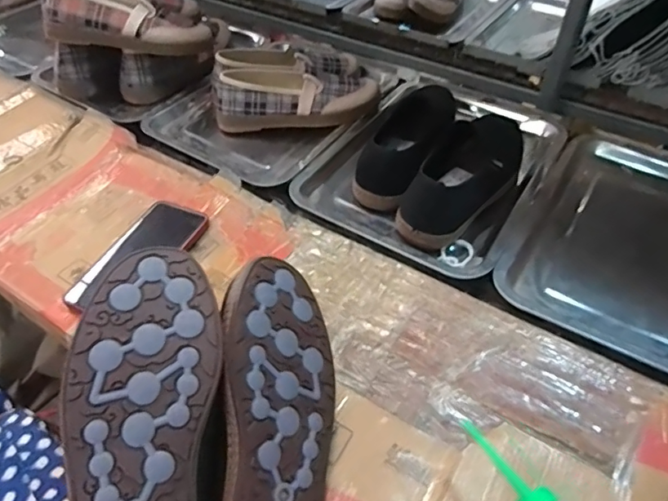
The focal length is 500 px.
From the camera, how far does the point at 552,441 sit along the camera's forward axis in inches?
17.22

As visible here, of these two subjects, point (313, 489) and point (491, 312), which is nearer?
point (313, 489)

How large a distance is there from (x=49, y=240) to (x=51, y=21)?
1.169ft

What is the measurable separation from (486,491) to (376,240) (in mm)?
277

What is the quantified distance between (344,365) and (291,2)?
939mm

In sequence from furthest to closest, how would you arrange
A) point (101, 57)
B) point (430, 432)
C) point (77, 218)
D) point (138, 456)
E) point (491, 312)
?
point (101, 57) → point (77, 218) → point (491, 312) → point (430, 432) → point (138, 456)

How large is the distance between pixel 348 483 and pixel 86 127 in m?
0.631

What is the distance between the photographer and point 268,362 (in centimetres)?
38.9

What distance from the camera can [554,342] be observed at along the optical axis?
49.9 centimetres

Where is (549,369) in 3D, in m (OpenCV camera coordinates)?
(0.204, 0.112, 0.485)

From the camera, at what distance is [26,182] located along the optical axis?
0.681 m

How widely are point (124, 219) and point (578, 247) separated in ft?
1.843

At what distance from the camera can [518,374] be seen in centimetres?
47.8

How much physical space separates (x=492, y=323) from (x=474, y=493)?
0.554 ft

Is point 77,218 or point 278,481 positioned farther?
point 77,218

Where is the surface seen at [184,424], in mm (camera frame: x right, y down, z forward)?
(-101, 117, 343)

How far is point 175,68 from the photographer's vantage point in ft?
2.722

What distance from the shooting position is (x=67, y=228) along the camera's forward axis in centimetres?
61.2

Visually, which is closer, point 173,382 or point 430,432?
point 173,382

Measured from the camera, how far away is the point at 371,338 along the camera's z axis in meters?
0.503

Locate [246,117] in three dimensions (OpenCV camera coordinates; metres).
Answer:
(-0.131, -0.199, 0.737)

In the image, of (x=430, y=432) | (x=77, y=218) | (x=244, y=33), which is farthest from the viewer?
(x=244, y=33)

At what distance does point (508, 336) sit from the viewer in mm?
506
